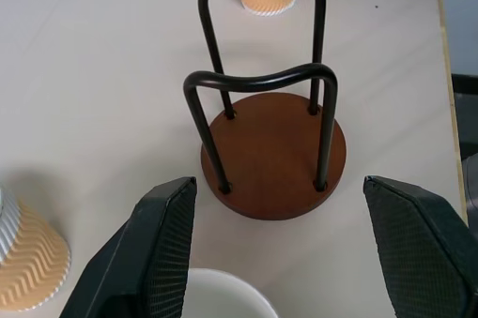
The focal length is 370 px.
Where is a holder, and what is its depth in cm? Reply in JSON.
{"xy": [264, 136], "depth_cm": 27.4}
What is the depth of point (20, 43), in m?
0.37
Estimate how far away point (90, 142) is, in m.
0.30
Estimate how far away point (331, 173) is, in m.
0.25
